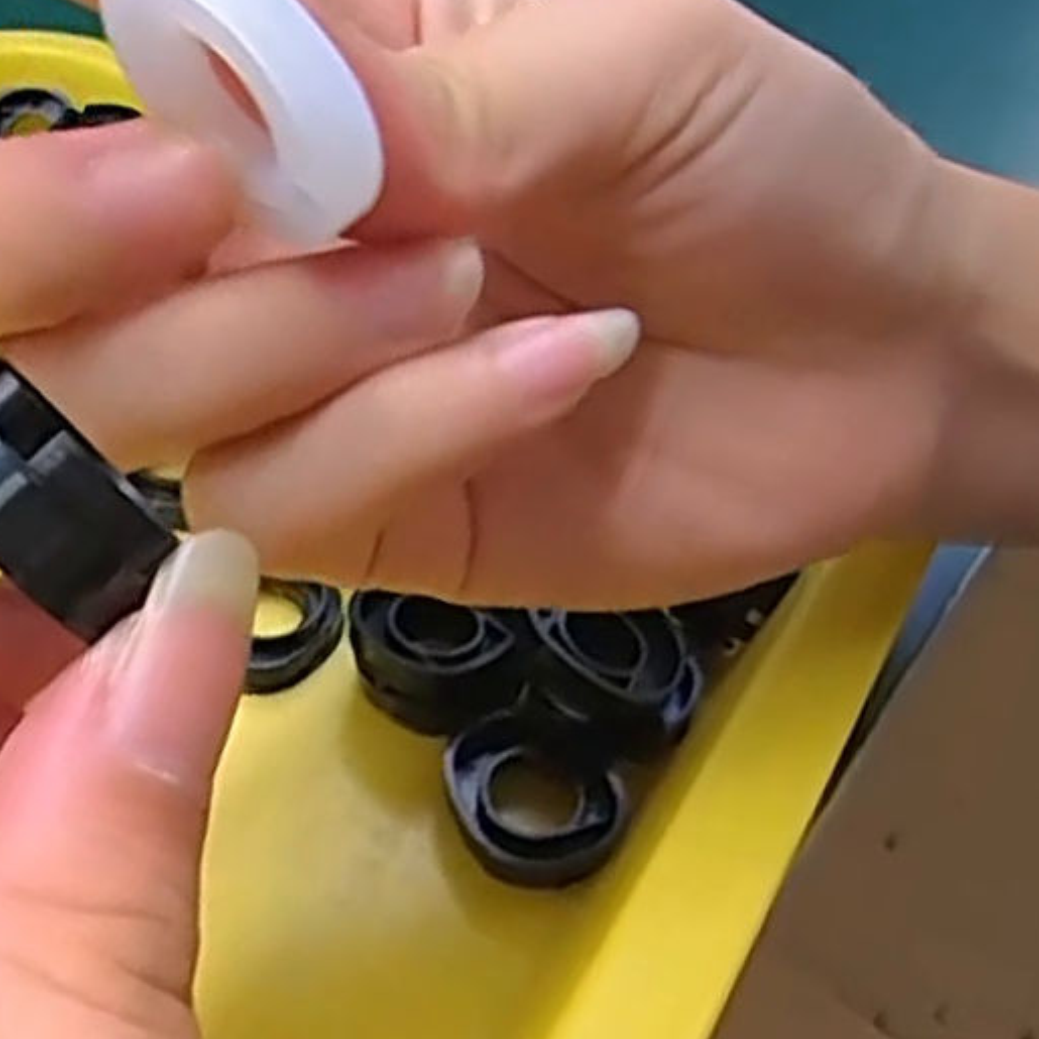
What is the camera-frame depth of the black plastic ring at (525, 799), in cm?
20.1
